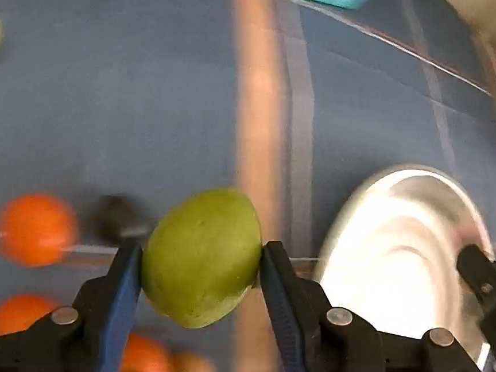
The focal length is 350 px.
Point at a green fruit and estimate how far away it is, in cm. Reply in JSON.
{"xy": [198, 266], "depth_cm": 9.8}
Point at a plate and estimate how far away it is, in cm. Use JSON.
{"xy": [387, 260], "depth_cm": 23.7}
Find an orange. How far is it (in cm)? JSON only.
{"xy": [39, 229], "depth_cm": 15.0}
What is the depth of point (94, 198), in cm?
18.7
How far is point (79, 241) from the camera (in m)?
0.178
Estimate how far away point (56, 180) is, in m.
0.184
